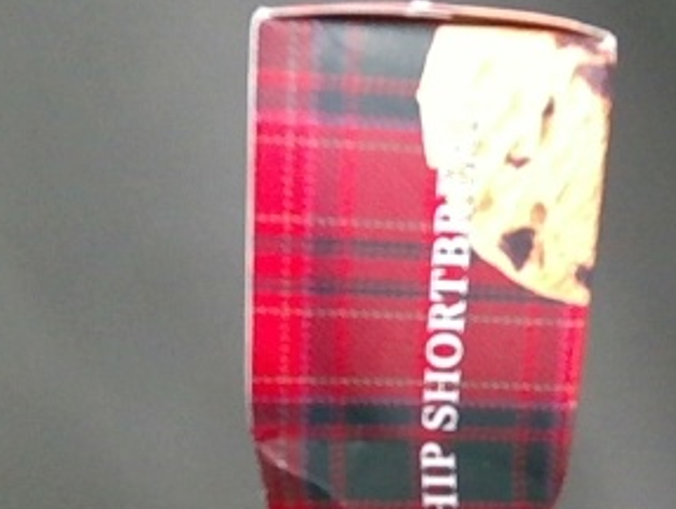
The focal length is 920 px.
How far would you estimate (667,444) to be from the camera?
0.415 metres

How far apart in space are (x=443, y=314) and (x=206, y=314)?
0.336 meters

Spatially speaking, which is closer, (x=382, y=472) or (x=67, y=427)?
(x=382, y=472)

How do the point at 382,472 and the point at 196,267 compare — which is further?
the point at 196,267

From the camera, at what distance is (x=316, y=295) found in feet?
0.356

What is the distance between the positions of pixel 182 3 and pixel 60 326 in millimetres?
156

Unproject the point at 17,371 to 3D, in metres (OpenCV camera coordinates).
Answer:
(-0.146, 0.055, 0.442)

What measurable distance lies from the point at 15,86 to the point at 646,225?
11.49 inches

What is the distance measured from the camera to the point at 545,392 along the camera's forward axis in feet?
0.354

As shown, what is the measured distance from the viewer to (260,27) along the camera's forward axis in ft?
0.355

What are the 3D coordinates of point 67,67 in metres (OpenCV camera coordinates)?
(-0.119, -0.082, 0.436)

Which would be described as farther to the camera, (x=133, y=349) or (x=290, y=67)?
(x=133, y=349)

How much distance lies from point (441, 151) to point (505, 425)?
33 millimetres

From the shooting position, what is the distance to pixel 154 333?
43.6 centimetres

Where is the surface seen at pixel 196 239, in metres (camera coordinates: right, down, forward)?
(-0.063, -0.006, 0.434)

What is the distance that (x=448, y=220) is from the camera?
0.106 m

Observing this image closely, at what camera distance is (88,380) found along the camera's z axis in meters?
0.439

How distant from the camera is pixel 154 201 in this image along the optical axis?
17.12 inches

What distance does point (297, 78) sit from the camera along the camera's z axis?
108mm

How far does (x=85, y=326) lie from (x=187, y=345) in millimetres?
47
